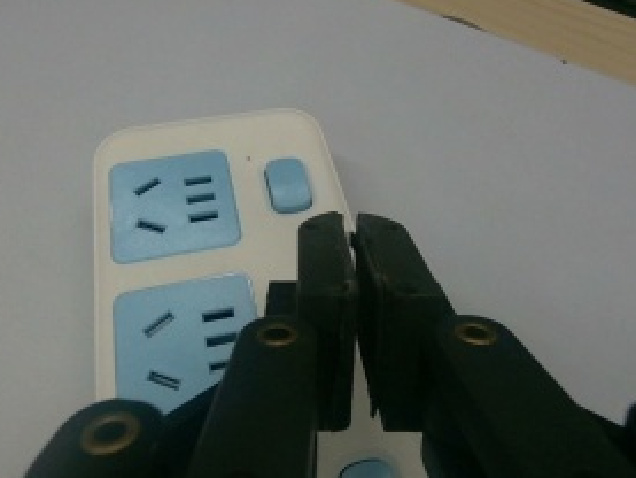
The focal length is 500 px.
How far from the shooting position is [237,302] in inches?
4.92

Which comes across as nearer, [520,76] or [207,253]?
[207,253]

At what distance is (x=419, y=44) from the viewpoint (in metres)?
0.231

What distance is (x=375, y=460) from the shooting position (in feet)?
0.352

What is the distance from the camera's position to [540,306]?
16.5 cm

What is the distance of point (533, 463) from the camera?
0.051 metres

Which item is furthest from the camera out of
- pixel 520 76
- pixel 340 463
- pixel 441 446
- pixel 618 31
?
pixel 618 31

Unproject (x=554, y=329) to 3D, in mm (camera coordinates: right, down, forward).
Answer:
(75, 29, 160)

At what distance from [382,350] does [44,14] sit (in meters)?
0.234

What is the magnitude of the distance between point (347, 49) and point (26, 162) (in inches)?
5.58

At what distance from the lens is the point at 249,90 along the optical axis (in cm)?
20.7

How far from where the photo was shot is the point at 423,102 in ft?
0.692

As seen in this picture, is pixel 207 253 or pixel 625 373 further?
pixel 625 373

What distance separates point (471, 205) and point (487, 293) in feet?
0.115

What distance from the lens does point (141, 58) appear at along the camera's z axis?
0.698 feet

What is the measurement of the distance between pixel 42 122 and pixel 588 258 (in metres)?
0.208

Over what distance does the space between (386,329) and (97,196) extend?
99 mm

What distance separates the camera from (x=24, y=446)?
130mm

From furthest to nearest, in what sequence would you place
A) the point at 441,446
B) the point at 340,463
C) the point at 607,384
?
the point at 607,384, the point at 340,463, the point at 441,446

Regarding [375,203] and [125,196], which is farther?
[375,203]

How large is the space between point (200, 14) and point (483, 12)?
14.5 cm

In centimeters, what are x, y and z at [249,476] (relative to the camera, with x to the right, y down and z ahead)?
(-0.7, 2.4, 5.1)

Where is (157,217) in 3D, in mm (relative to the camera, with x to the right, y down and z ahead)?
(-44, -6, 136)
